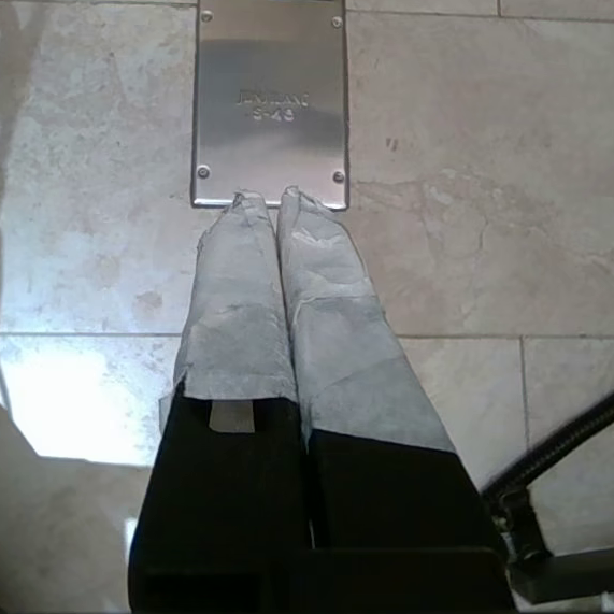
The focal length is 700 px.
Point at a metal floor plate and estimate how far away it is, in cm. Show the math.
Pixel: (269, 67)
Edges: (194, 97), (348, 99)
Span in pixels = √((348 - 194)² + (99 - 97)²) = 154 px
Actual span ≈ 15.9 cm
Depth = focal length × actual span / span in pixels = 700 × 15.9 / 154 = 72.3 cm
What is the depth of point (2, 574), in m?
0.63
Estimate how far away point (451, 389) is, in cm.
68.1
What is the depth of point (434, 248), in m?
0.70
